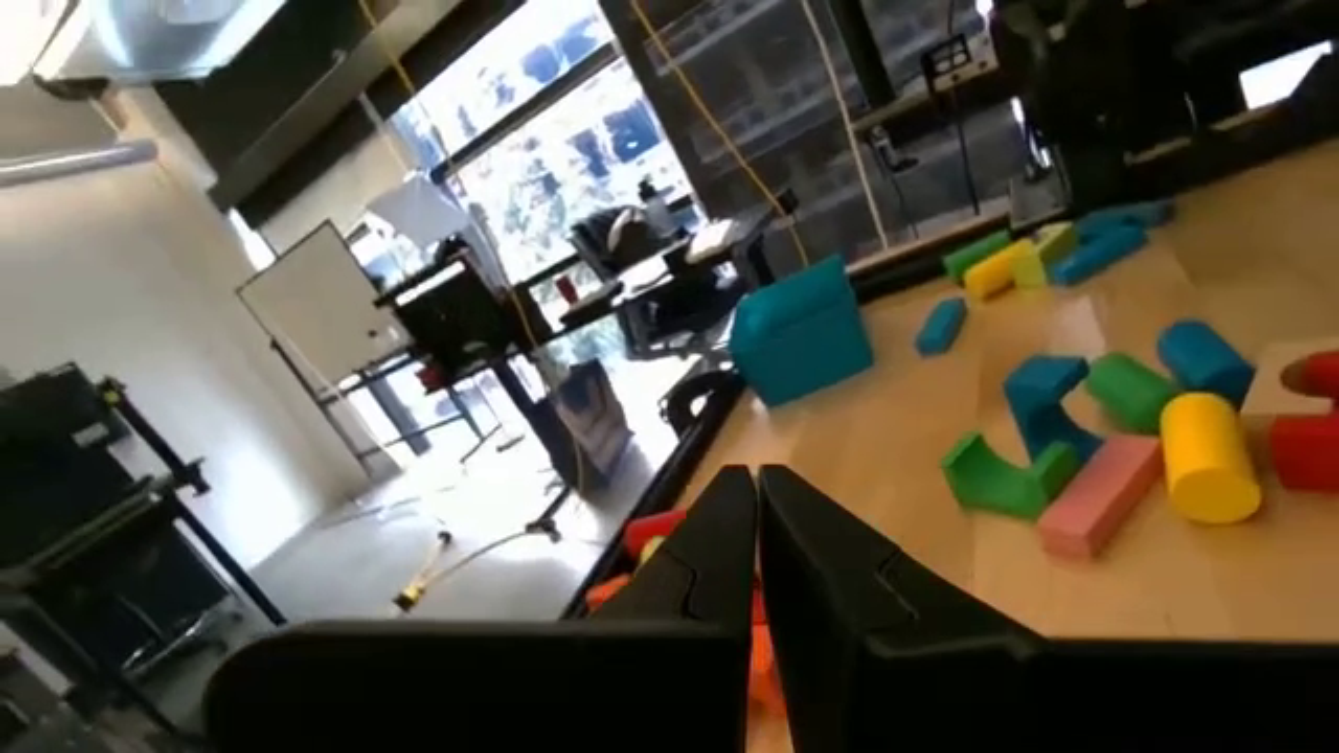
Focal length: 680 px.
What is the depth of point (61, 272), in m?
3.715
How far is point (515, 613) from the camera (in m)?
2.473
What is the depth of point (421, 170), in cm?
408.5
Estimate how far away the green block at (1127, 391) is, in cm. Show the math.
True span ≈ 3.3 cm
Edges: (1111, 420), (1143, 366)
Apparent span = √((1143 − 1111)² + (420 − 366)²) = 63 px
Distance from the camera = focal length × true span ÷ apparent span = 680 × 3.3 ÷ 63 = 35.6 cm
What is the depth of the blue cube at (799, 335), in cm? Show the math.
True span ≈ 11.6 cm
Edges: (737, 364), (859, 308)
Apparent span = √((859 − 737)² + (364 − 308)²) = 134 px
Distance from the camera = focal length × true span ÷ apparent span = 680 × 11.6 ÷ 134 = 58.9 cm
